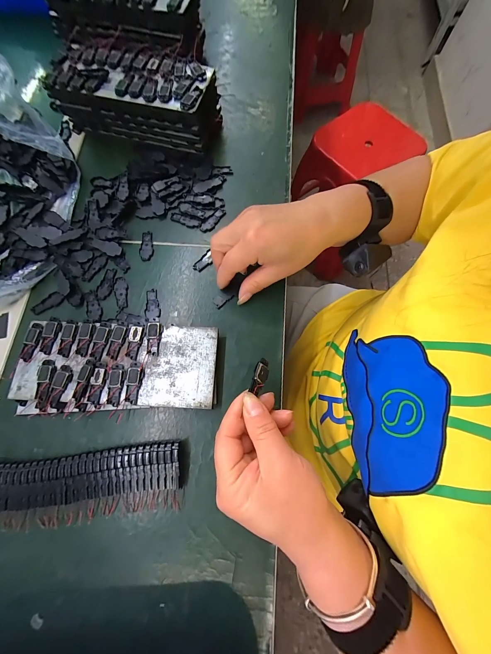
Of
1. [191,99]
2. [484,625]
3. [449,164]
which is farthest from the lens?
[191,99]

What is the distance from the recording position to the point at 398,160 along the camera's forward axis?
81.7cm

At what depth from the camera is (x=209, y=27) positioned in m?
0.403

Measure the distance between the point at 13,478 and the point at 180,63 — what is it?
48.6cm

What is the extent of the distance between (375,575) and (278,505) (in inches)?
3.62

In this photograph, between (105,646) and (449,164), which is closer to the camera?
(105,646)

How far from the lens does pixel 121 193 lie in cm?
32.4

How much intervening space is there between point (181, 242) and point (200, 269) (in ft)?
0.152

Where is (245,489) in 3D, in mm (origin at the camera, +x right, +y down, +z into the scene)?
(0, 107, 167)

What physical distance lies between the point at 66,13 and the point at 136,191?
0.278 metres

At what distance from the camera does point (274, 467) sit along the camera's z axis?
0.565ft

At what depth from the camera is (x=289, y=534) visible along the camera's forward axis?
16.0 centimetres

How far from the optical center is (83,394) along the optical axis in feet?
0.796

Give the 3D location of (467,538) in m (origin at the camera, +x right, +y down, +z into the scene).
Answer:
(0.130, 0.124, 0.149)

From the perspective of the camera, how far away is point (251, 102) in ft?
1.246

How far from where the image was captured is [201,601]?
209 mm

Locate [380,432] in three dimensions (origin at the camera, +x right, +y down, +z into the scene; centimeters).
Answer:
(11.2, 8.7, 21.1)

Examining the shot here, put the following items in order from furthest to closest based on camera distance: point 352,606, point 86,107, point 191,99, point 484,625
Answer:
point 86,107
point 191,99
point 352,606
point 484,625

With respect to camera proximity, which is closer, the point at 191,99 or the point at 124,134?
the point at 191,99

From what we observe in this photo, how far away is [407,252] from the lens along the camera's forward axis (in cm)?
39.6

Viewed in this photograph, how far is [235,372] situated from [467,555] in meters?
0.198

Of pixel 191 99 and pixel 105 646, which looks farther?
pixel 191 99

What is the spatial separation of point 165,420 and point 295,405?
0.656ft
